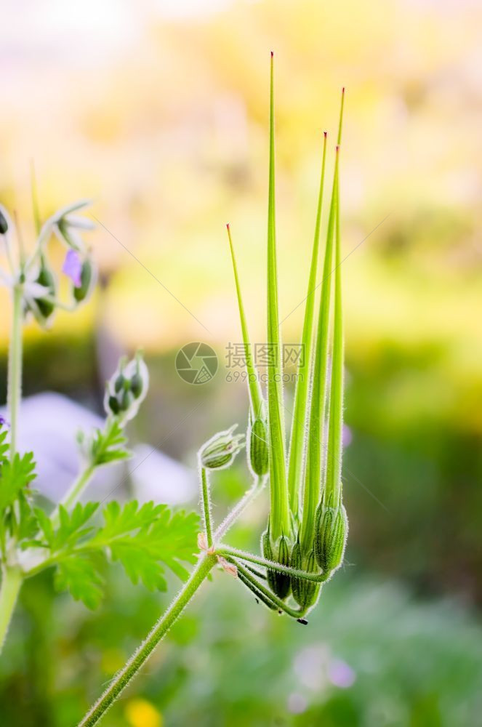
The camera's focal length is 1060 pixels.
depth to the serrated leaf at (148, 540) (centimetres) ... 13.4
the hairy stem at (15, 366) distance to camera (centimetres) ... 13.9
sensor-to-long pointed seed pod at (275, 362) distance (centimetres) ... 11.5
